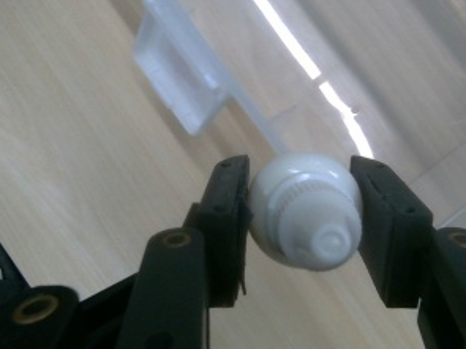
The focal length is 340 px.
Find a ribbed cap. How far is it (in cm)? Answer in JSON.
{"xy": [305, 210], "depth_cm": 7.5}
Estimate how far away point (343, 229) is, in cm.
7.1
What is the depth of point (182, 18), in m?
0.172
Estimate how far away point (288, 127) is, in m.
0.269
